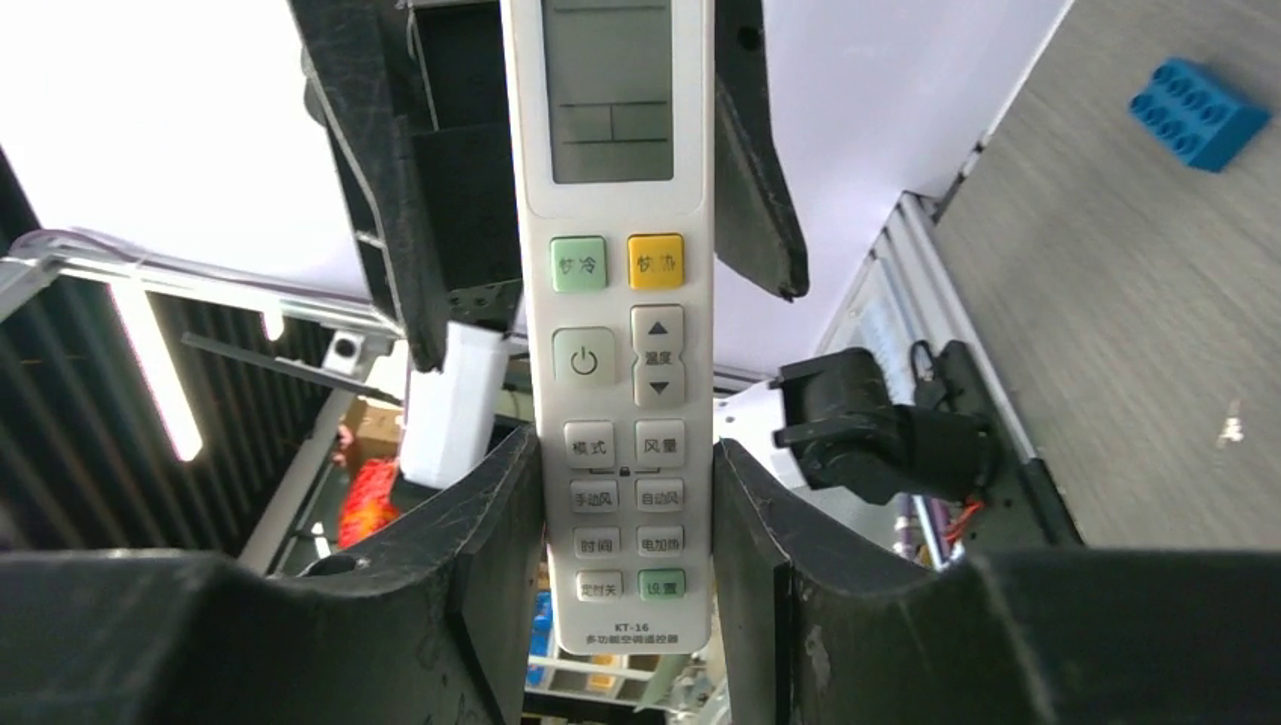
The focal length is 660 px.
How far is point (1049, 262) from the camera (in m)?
0.437
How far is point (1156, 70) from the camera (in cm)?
34.8
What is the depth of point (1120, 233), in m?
0.380
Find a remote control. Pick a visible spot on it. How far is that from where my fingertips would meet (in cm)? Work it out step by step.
Where the fingertips would meet: at (630, 438), depth ~ 14.9 cm
Remote control: at (611, 68), depth ~ 11.6 cm
Ahead = object depth - fingertip depth = 11.6 - 14.9 = -3.3 cm
Right of the fingertips ~ -0.3 cm
Down from the fingertips ~ -7.0 cm
Straight-line distance = sqrt(ahead**2 + right**2 + down**2) = sqrt((-3.3)**2 + (-0.3)**2 + (-7.0)**2) = 7.7 cm
